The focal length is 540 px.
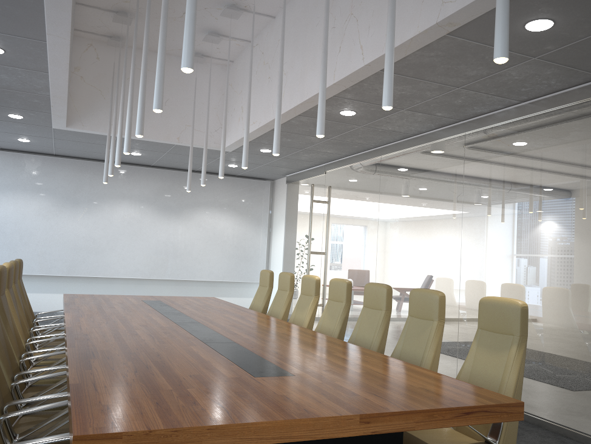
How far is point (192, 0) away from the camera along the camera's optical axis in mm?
3031

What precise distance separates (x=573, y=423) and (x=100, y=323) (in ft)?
15.3

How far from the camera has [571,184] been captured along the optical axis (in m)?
5.48

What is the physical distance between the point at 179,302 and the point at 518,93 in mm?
5122

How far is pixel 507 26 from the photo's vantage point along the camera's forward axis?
263 cm

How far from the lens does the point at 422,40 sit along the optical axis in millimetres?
4540

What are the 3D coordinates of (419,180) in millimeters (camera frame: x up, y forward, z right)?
(600, 7835, 1804)

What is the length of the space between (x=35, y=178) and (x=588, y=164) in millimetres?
10087

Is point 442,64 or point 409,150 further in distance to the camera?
point 409,150

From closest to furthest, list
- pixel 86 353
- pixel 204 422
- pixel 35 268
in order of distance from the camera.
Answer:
pixel 204 422
pixel 86 353
pixel 35 268

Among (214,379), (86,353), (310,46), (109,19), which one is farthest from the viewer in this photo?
(109,19)

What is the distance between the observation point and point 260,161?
10.8 metres

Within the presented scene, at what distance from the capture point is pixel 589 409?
511 centimetres

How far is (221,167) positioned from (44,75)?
7.71 feet

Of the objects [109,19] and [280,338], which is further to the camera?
[109,19]

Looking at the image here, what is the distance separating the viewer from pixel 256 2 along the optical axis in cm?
721

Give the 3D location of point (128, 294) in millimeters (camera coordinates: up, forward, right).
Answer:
(-1607, 11953, -3706)

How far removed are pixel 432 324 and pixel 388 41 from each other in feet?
7.69

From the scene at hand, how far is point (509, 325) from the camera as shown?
388 centimetres

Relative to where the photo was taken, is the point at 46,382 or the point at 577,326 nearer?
the point at 46,382

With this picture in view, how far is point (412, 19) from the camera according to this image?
177 inches

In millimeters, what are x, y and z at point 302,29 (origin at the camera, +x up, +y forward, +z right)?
(2379, 6670, 86)

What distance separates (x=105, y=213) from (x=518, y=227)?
28.4 feet
